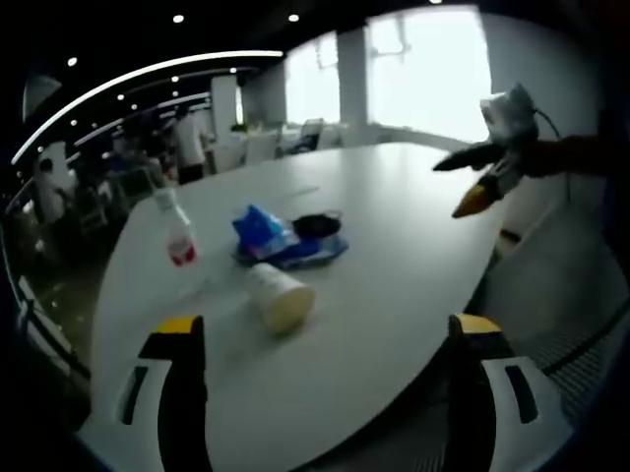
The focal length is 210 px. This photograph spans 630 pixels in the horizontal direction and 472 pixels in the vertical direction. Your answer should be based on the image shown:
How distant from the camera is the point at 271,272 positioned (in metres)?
0.267

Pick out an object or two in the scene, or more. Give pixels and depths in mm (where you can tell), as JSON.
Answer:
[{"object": "white paper cup", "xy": [281, 295], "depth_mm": 224}, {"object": "blue packet", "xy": [261, 228], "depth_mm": 377}, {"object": "coiled black cable", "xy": [317, 224]}, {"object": "white table", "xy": [394, 226], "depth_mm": 469}, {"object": "clear plastic bottle", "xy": [177, 231]}, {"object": "flat blue pouch", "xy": [313, 252], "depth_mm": 383}]

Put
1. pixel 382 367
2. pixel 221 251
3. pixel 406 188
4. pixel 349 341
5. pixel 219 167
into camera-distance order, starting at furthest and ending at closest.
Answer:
pixel 219 167 > pixel 406 188 > pixel 221 251 > pixel 349 341 > pixel 382 367

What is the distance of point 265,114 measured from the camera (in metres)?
4.551

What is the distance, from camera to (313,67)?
9.745ft

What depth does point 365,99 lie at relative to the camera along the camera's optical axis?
253.3 centimetres

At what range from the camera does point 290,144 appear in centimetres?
290.2

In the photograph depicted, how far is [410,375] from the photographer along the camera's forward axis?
18.1 cm

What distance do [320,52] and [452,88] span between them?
2.450 m

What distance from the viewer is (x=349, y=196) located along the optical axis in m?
0.640

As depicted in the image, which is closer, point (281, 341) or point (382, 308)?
point (281, 341)

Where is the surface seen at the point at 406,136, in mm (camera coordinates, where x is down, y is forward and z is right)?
(-1201, 2315, 1045)

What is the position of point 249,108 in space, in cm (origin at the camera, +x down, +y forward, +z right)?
(-343.8, 489.4, -208.1)

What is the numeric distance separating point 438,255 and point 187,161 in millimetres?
2694

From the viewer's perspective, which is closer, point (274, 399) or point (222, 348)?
point (274, 399)

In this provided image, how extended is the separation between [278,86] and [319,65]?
4.655ft

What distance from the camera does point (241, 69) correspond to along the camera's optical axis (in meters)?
3.737

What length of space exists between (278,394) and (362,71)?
334.2 centimetres
